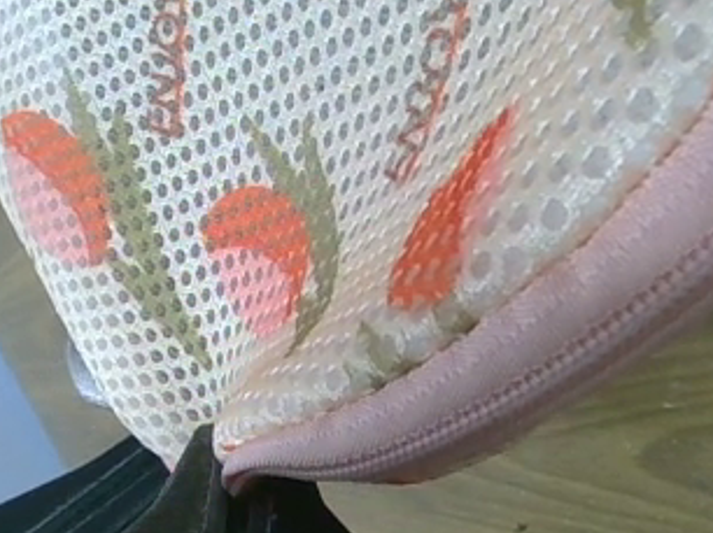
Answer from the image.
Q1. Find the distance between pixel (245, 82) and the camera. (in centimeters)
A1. ~12.9 centimeters

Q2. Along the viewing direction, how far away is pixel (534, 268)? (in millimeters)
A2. ~87 millimeters

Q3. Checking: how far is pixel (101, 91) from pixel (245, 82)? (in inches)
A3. ~1.1 inches

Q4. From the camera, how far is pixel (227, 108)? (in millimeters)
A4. ~131 millimeters

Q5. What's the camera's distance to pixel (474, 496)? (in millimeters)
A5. ~263 millimeters

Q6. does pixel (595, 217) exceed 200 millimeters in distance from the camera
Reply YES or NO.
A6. NO

